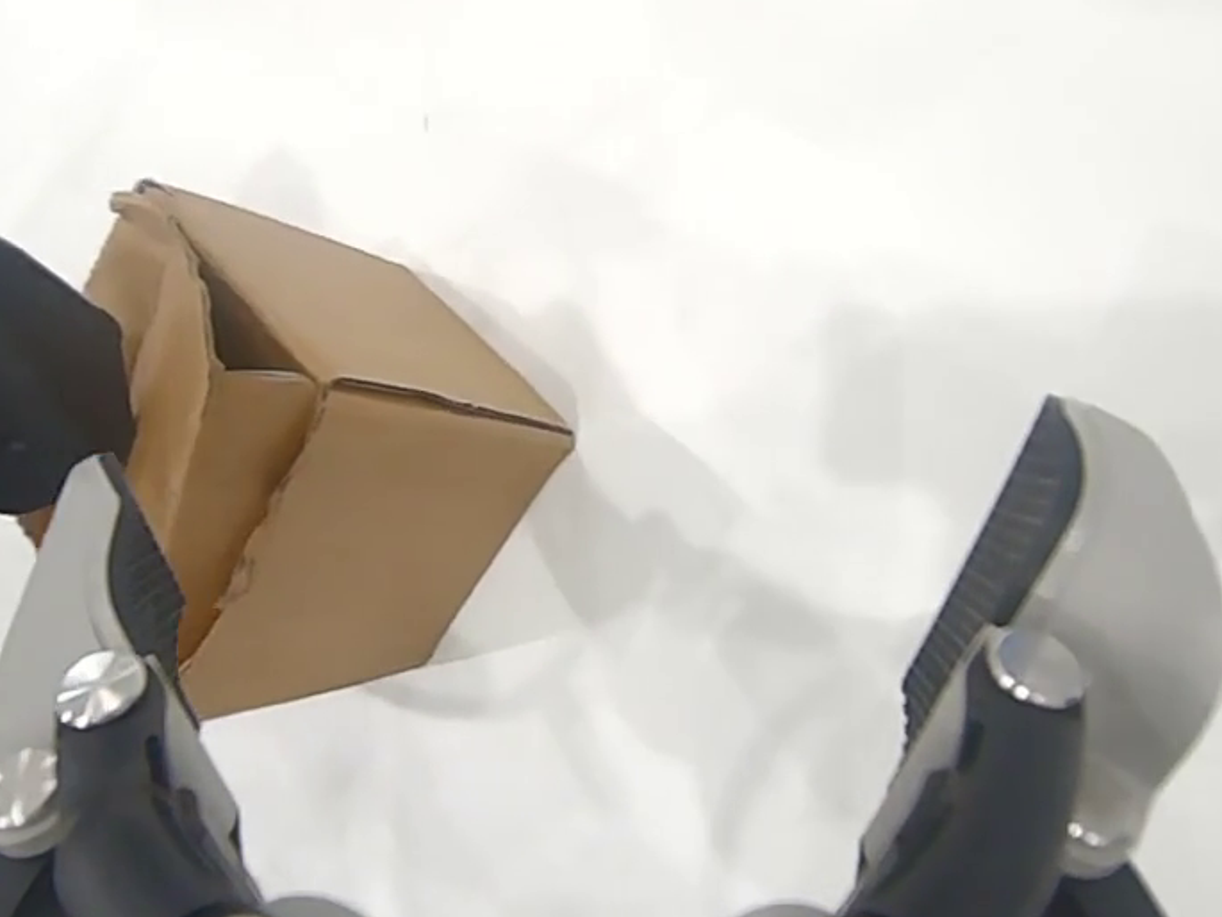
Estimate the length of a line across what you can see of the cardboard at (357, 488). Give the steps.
Physical span ≈ 10.9 cm
Endpoints: (293, 229), (403, 670)
Apparent span = √((403 - 293)² + (670 - 229)²) = 455 px
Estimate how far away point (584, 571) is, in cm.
19.9
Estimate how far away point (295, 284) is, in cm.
17.8
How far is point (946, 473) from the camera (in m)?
0.161
